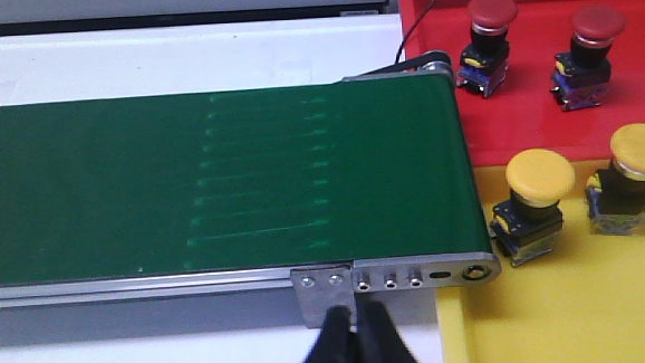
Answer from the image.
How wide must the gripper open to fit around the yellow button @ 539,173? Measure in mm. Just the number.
35
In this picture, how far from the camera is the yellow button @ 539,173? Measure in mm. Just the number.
314
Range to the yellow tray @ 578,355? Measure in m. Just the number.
0.326
